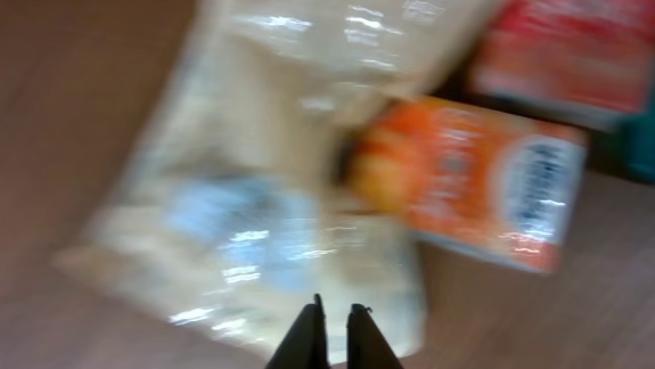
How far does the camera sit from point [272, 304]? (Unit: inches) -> 6.3 inches
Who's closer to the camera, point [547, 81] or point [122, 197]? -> point [547, 81]
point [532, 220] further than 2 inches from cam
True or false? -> true
